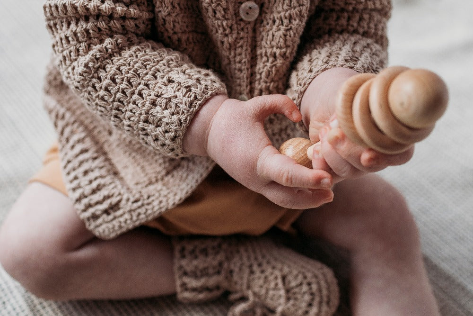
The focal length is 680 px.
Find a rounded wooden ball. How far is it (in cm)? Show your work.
Location: (418, 98)
Opposite edges: (389, 86), (445, 108)
Apparent size = √((445 - 389)² + (108 - 86)²) = 60 px
True size ≈ 3.5 cm
Distance from the camera = focal length · true size / apparent size = 680 · 3.5 / 60 = 39.7 cm
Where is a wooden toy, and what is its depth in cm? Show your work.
Location: (384, 110)
Opposite edges: (279, 148), (445, 87)
Apparent size = √((445 - 279)² + (148 - 87)²) = 177 px
True size ≈ 10.8 cm
Distance from the camera = focal length · true size / apparent size = 680 · 10.8 / 177 = 41.5 cm
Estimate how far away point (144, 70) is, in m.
0.58
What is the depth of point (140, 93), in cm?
58.0
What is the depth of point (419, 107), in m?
0.40
